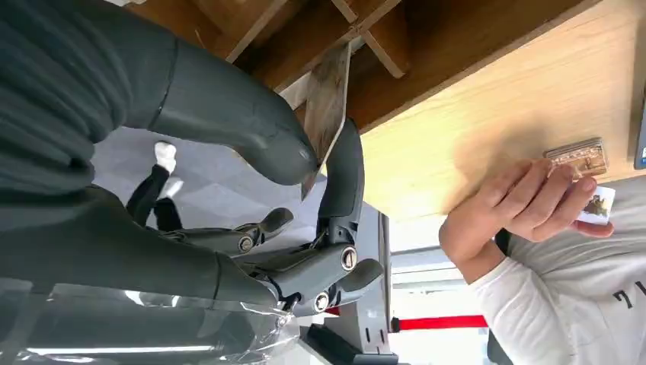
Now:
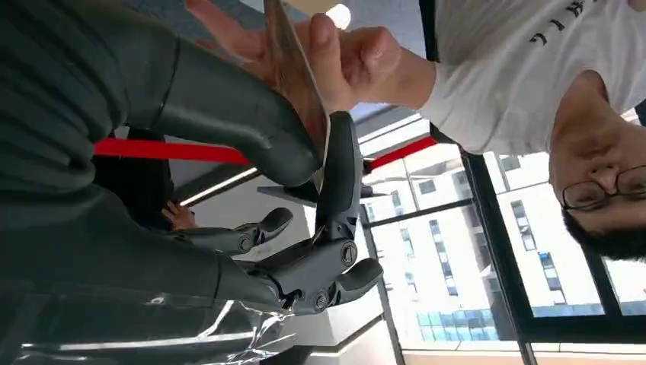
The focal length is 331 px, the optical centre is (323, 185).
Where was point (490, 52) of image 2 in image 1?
[568, 298]
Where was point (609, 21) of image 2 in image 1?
out of view
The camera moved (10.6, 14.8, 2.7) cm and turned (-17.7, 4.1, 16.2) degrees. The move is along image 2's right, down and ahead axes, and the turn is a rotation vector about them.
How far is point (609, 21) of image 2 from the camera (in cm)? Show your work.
In image 1: out of view, so can't triangulate
Estimated depth ≈ 62.0 cm
